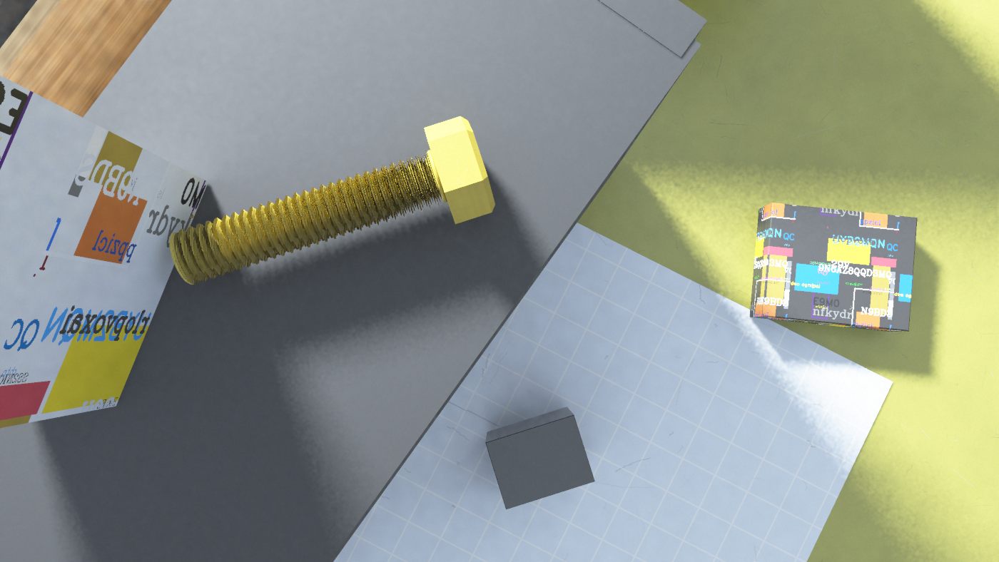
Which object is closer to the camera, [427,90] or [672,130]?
[427,90]

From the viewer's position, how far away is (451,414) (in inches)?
21.33

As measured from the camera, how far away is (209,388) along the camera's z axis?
1.009 ft

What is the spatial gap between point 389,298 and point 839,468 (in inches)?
14.31

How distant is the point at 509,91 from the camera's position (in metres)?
0.314

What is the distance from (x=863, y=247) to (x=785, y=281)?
5.3 centimetres

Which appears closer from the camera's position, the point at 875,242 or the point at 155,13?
the point at 155,13

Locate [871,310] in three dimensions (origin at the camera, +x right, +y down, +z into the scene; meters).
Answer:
(0.228, 0.018, 0.517)

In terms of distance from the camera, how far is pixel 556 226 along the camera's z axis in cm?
31.1

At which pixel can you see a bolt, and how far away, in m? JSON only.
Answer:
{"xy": [341, 207], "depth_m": 0.289}

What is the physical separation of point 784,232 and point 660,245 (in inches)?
3.04

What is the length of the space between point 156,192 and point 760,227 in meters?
0.386

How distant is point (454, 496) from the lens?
53.9 centimetres

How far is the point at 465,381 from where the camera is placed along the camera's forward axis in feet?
1.781

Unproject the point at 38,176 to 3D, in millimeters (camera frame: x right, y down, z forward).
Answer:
(-115, -26, 209)

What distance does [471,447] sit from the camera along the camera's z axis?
0.540 metres

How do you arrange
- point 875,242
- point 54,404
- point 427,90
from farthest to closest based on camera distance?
point 875,242, point 427,90, point 54,404

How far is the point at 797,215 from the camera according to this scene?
1.707 feet
